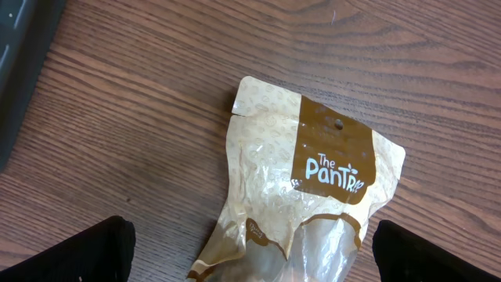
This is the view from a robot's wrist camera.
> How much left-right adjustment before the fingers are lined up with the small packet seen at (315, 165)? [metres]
0.041 m right
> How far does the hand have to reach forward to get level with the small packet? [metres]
0.066 m
